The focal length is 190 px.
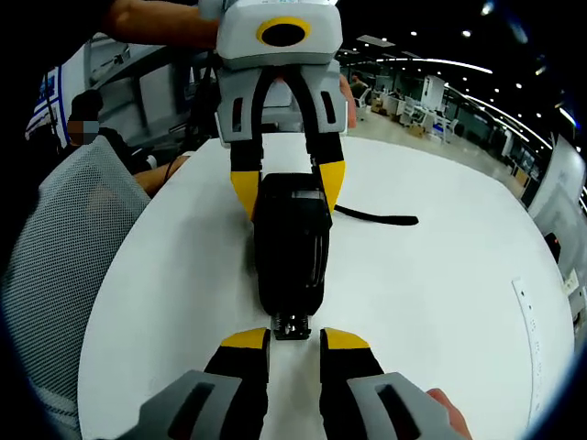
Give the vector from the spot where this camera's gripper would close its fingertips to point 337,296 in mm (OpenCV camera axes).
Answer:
(32, -7, 34)

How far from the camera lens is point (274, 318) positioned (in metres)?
0.136

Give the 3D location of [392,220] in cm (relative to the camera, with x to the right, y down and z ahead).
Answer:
(12.2, -1.7, 22.6)

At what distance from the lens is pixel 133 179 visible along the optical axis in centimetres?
24.0

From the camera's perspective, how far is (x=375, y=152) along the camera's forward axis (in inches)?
15.50

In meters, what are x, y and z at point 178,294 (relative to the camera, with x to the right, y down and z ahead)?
(-0.110, 0.057, 0.150)

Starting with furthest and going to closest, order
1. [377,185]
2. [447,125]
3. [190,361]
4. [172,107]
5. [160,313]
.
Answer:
[447,125] → [172,107] → [377,185] → [160,313] → [190,361]

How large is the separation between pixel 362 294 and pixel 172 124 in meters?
1.586

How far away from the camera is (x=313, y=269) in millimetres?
111

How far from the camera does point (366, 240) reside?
20.5cm

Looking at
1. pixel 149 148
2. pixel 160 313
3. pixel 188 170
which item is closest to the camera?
pixel 160 313

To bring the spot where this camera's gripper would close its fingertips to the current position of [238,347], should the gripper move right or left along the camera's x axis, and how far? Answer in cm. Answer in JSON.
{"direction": "left", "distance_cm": 3.1}

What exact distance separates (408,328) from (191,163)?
44.0 centimetres

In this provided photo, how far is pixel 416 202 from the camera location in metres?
0.265

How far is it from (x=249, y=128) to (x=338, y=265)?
0.143m

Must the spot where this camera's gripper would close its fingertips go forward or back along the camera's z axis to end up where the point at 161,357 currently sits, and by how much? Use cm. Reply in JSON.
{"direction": "back", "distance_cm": 1.8}

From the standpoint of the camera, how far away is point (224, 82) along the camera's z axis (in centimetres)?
10.5

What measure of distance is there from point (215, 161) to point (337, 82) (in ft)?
0.968

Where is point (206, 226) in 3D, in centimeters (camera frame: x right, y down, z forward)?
(-10.6, -0.8, 21.2)

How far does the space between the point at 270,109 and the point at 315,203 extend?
106.5cm

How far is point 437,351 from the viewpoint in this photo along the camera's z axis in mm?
116

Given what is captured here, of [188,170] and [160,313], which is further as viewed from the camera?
[188,170]

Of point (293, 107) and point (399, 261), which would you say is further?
point (293, 107)

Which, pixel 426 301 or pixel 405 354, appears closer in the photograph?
pixel 405 354

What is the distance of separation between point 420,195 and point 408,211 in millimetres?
68

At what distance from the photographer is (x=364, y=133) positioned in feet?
8.903

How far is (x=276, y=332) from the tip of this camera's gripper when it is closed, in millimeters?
19
